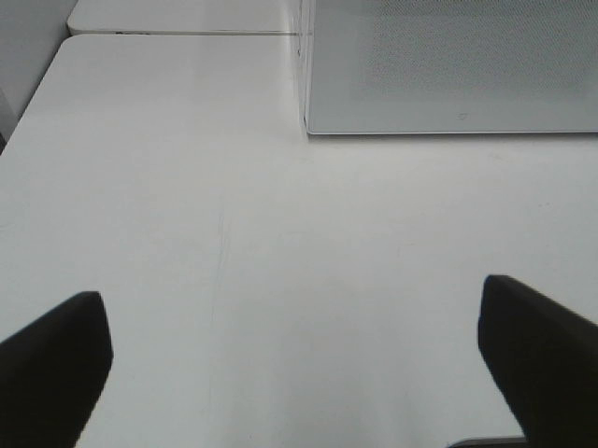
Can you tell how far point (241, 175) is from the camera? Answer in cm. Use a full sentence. The camera is separated from point (241, 175) by 50.0 centimetres.
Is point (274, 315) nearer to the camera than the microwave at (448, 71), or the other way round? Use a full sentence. Out of the microwave at (448, 71) and point (274, 315), closest to the camera is point (274, 315).
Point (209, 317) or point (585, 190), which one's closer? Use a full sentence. In the comparison between point (585, 190) and point (209, 317), the closer to the camera is point (209, 317).
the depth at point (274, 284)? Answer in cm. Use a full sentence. From the viewpoint of this photo, point (274, 284) is 41.2 centimetres away.
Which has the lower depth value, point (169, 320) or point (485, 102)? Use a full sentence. Of point (485, 102) and point (169, 320), the one nearer the lens is point (169, 320).
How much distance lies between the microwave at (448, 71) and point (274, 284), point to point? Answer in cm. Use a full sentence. distance from the microwave at (448, 71) to point (274, 284) is roughly 27.8 centimetres
